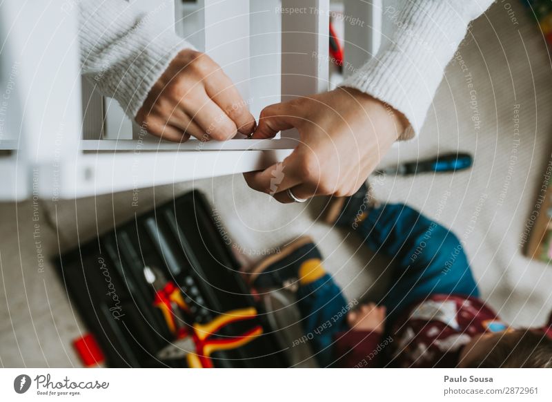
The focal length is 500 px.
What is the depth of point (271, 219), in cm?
82.5
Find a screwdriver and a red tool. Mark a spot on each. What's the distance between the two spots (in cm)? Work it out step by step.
Screwdriver: pixel (431, 165), depth ≈ 83.5 cm
Red tool: pixel (207, 342), depth ≈ 76.6 cm
Difference in the image plane ≈ 45.7 cm
Depth difference = 83.5 - 76.6 = 6.9 cm
Distance = sqrt(difference in the image plane^2 + depth difference^2) = sqrt(45.7^2 + 6.9^2) = 46.2 cm
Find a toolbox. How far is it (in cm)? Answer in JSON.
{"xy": [170, 294], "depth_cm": 74.9}
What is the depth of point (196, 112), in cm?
54.7
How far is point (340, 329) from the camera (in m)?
0.880
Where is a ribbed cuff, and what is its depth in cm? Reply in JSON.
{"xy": [146, 67], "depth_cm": 54.1}
